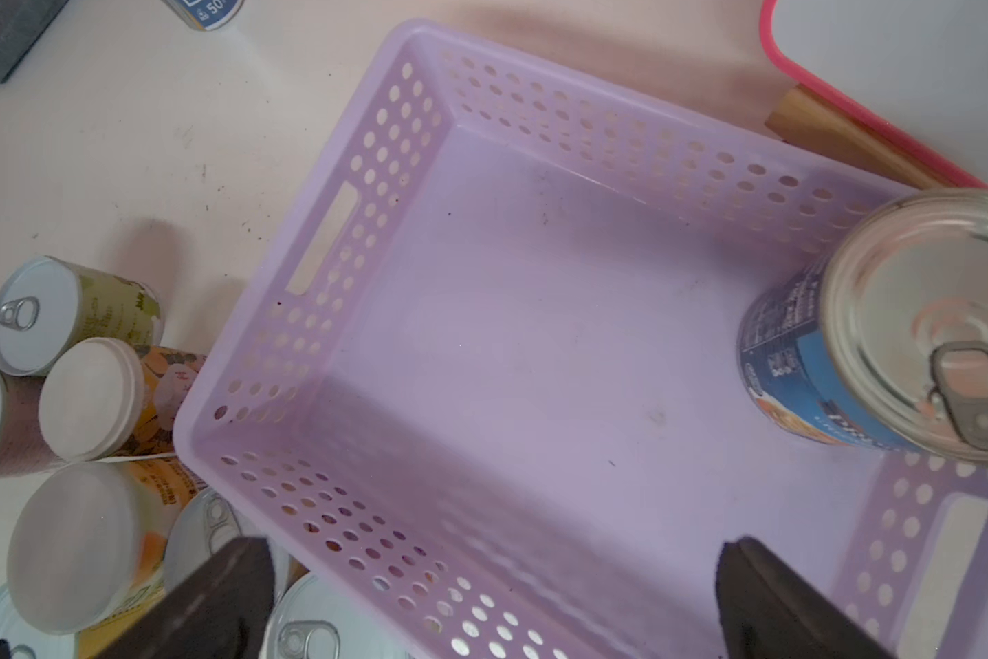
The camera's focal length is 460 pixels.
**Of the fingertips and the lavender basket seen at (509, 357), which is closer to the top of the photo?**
the lavender basket seen at (509, 357)

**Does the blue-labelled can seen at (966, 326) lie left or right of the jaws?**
right

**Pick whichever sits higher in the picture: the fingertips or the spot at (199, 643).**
the fingertips

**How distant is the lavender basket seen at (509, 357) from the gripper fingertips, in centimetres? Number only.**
20.2

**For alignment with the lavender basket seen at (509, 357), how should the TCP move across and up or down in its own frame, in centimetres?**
right by 0.2 and down by 7.4

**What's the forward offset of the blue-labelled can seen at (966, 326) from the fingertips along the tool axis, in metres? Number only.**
0.073

